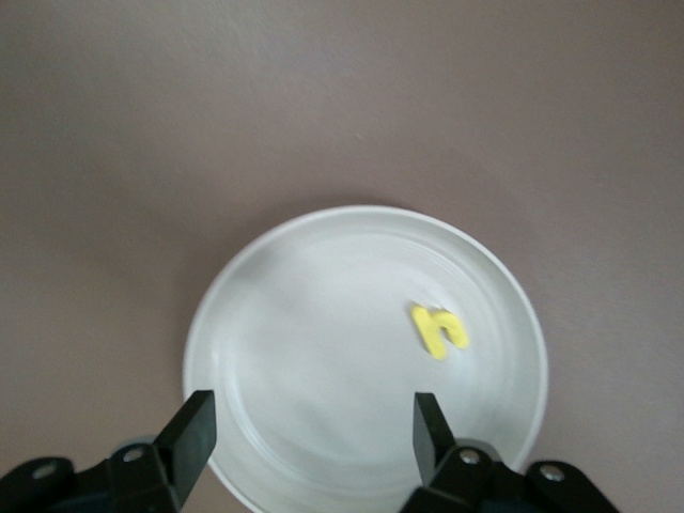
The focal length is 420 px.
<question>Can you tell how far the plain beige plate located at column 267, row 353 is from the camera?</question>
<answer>Around 9.5 inches.</answer>
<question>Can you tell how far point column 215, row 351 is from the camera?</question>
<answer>Around 9.2 inches.</answer>
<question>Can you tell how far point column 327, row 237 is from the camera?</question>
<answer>Around 8.9 inches.</answer>
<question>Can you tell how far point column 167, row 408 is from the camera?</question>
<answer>Around 10.0 inches.</answer>
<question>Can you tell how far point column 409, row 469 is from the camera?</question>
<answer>Around 9.9 inches.</answer>
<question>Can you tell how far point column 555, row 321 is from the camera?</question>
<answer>Around 9.8 inches.</answer>
